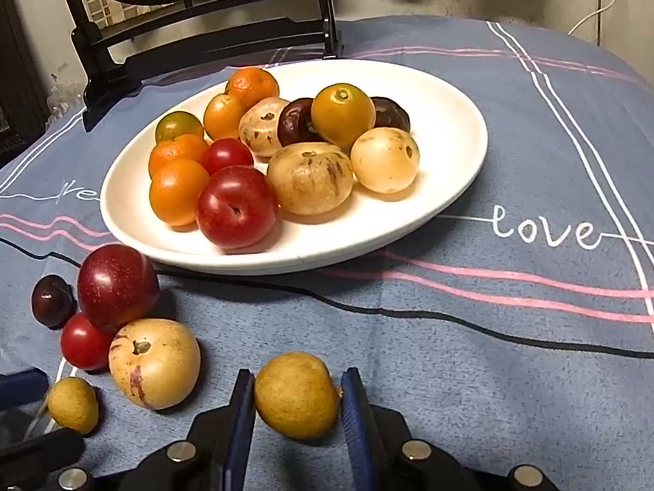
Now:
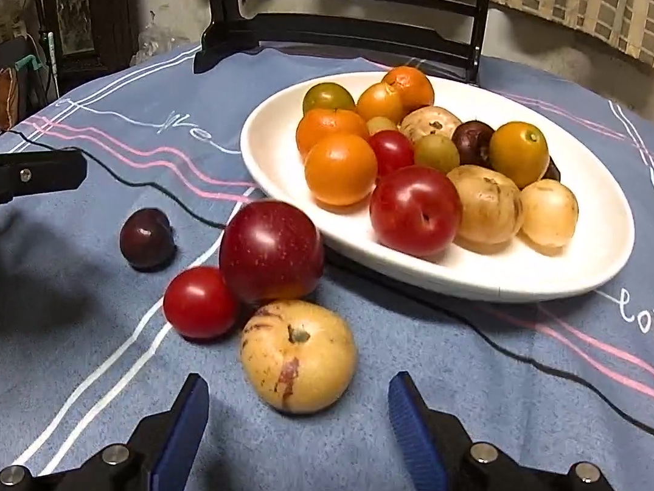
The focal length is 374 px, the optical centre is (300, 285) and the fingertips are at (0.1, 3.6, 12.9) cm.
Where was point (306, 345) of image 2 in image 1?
[147, 353]
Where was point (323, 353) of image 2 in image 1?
[159, 357]
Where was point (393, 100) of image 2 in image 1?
[232, 106]
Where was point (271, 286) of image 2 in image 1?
[115, 314]
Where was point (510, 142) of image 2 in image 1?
[324, 108]
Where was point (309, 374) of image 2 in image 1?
[150, 376]
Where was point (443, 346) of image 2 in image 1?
[283, 321]
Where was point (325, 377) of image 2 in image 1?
[163, 376]
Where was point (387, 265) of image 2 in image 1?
[214, 267]
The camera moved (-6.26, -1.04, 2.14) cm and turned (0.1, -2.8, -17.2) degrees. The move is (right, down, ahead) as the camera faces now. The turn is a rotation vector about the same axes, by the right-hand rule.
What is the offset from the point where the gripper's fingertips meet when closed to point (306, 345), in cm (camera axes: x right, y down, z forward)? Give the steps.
Same point in image 1: (147, 353)
Lens distortion: too large to triangulate
Depth by eye ≈ 12.1 cm
Right of the camera = (x − centre x) × depth / focal length = (306 − 300) × 12.1 / 374 = 0.2 cm
Down from the camera = (y − centre y) × depth / focal length = (345 − 285) × 12.1 / 374 = 1.9 cm
Offset = (right, down, depth) − fingertips = (0.2, 1.9, 12.1) − (0.1, 3.6, 12.9) = (0.1, -1.7, -0.8) cm
If I closed now, would that point be between the fingertips? no
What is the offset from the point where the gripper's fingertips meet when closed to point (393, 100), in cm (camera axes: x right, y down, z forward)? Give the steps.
Same point in image 1: (232, 106)
Lens distortion: too large to triangulate
Depth by eye ≈ 23.4 cm
Right of the camera ≈ 6.5 cm
Down from the camera ≈ -13.0 cm
Offset = (right, down, depth) − fingertips = (6.5, -13.0, 23.4) − (0.1, 3.6, 12.9) = (6.4, -16.6, 10.5) cm
If I closed now, would that point be between the fingertips? no
